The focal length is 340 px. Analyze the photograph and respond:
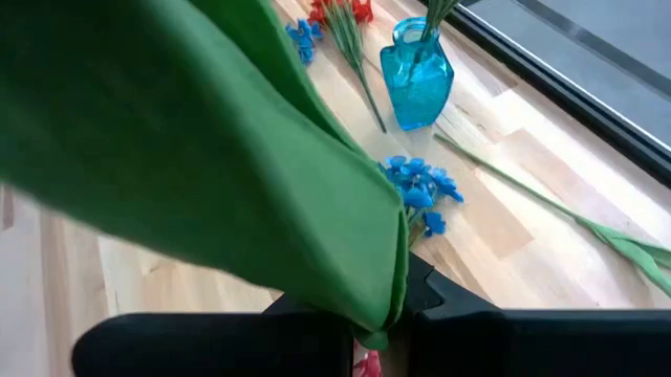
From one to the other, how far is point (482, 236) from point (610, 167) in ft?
0.515

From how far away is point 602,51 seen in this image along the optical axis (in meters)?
1.479

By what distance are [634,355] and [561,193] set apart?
0.380 metres

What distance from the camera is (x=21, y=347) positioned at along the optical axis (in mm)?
387

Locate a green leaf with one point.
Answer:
(210, 157)

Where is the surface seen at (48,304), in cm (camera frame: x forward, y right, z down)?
(40.8, -34.4, 14.4)

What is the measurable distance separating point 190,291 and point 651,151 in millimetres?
509

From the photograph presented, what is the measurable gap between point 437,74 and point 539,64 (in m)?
0.170

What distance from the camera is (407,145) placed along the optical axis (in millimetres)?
421

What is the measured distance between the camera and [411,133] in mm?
429

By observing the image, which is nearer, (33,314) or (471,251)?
(471,251)

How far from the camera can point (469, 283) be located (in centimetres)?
33.0

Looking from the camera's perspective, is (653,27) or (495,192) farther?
(653,27)

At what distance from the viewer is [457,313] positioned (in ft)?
0.189

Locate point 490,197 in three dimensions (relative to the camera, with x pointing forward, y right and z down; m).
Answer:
(0.368, 0.169, 0.013)

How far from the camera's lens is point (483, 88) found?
0.440 m

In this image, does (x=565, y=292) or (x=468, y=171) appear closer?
(x=565, y=292)

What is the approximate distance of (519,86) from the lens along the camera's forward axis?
0.430 metres
